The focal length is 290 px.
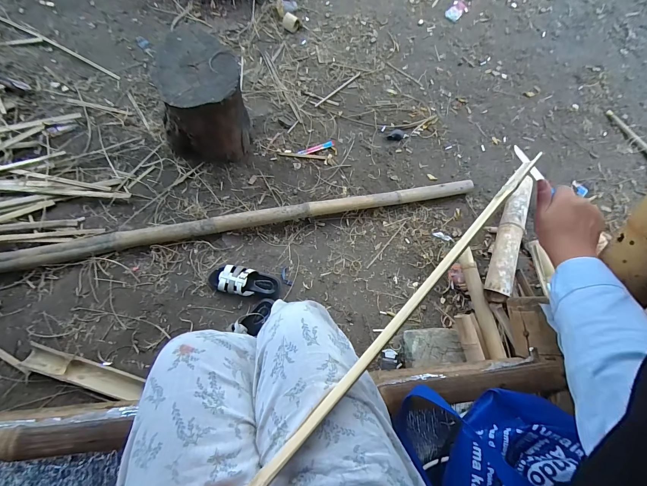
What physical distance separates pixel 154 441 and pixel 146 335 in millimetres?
731

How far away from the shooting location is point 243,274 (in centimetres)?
100.8

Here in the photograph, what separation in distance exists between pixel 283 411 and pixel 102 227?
3.421 feet

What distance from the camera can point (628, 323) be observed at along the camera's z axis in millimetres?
290

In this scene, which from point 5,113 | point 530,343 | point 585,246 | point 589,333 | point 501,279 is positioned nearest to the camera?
point 589,333

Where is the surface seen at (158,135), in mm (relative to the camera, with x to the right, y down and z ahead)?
(-673, -438, 1186)

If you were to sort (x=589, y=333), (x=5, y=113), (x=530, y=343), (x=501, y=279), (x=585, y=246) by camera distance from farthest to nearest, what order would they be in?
(x=5, y=113)
(x=501, y=279)
(x=530, y=343)
(x=585, y=246)
(x=589, y=333)

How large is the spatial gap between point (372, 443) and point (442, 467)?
0.164 metres

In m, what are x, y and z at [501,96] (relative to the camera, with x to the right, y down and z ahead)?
(0.832, -0.686, 1.367)

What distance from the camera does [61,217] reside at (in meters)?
1.058

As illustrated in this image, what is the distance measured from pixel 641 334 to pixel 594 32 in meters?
1.891

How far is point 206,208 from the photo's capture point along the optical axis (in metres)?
1.131

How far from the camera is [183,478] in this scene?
0.333m

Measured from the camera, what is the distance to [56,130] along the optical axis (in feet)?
3.743

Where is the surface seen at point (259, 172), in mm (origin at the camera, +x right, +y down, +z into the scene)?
(-264, -294, 1209)

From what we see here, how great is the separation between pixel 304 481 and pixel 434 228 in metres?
1.071

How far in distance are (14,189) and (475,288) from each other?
168.0 centimetres

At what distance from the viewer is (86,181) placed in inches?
42.53

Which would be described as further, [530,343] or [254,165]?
[254,165]

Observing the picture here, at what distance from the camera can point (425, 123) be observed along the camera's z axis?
132.5 centimetres

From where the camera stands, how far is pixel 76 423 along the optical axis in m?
0.423

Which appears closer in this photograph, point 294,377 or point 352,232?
point 294,377

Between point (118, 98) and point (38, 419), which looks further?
point (118, 98)
